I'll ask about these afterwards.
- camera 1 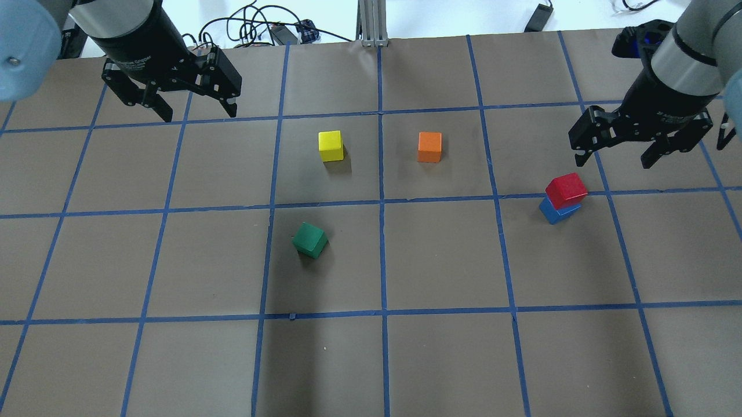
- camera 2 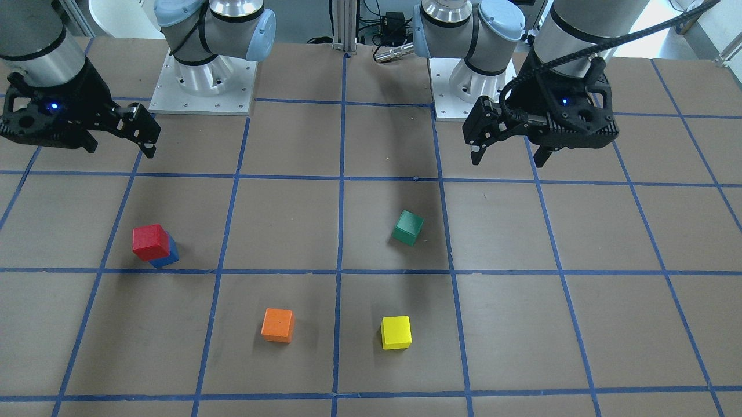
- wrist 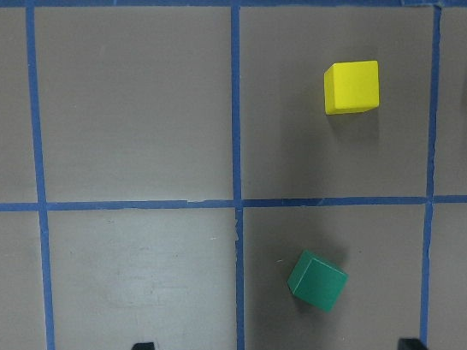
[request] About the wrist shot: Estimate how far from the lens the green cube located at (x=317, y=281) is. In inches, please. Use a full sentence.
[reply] Along the camera's viewing axis, the green cube located at (x=317, y=281) is 17.9 in out.
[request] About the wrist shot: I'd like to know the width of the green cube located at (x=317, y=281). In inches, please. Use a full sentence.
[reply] The real-world width of the green cube located at (x=317, y=281) is close to 2.5 in.
